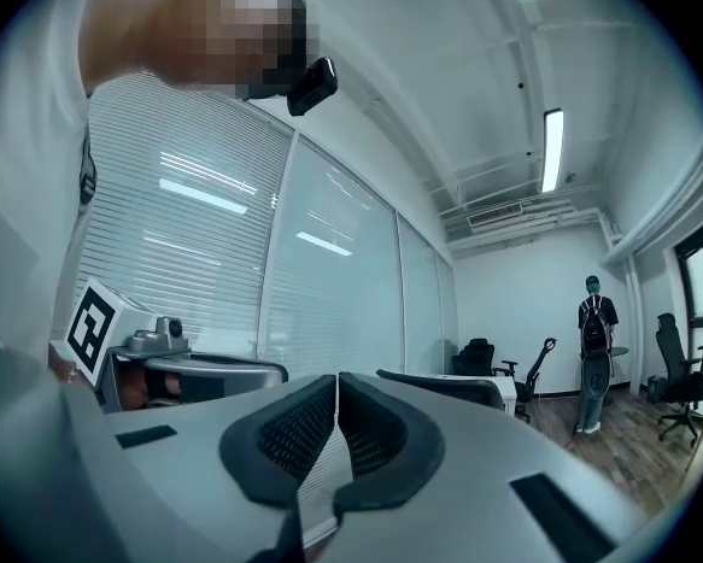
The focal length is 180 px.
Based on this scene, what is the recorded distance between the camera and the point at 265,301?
71.4 centimetres

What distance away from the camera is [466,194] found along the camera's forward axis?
9.164 feet

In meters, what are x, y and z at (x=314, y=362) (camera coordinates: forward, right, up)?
(0.825, -0.179, -0.392)

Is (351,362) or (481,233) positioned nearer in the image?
(351,362)

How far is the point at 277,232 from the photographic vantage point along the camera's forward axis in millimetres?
802

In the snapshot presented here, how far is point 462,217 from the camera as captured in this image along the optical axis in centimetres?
304.5

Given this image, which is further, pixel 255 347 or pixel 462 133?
pixel 462 133

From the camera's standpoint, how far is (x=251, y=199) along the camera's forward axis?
2.401 feet

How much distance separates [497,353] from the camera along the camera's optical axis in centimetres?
248.5

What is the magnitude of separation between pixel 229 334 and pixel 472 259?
147.59 inches

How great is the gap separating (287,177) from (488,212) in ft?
10.973

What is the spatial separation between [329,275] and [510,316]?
126.46 inches

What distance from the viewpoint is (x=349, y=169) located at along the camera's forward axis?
4.106ft

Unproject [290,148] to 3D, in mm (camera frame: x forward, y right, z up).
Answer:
(904, -355, 787)

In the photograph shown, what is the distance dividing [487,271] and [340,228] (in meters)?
3.068

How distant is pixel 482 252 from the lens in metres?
2.986

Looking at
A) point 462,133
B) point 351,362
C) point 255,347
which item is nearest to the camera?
point 255,347

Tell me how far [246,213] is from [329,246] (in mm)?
474

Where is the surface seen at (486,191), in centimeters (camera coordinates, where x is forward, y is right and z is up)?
(260.4, 236.6, 157.3)

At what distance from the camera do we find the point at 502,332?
2.515 m

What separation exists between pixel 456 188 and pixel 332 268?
2850 mm

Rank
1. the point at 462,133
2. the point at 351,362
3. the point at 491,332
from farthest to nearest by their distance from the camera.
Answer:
the point at 491,332 → the point at 462,133 → the point at 351,362
